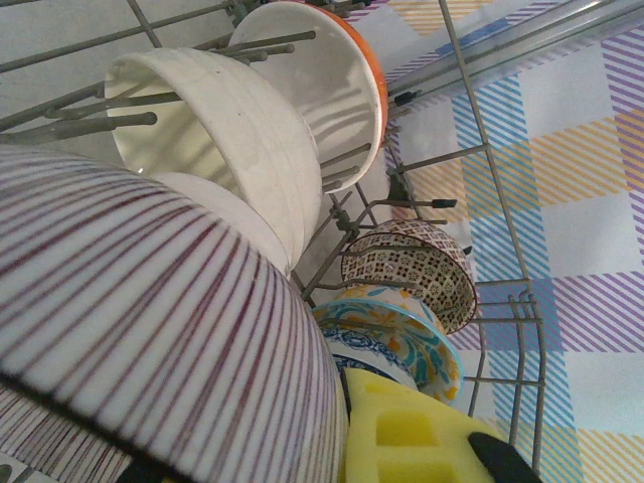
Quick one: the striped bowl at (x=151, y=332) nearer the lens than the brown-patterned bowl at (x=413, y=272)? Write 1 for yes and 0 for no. 1
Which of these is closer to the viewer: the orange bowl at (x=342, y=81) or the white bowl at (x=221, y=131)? white bowl
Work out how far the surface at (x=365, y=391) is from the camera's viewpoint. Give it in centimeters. 7.9
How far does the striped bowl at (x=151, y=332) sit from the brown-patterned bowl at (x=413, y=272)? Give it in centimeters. 29.3
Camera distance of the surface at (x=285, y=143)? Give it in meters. 0.149
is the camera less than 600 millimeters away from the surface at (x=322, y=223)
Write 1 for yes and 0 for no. 1
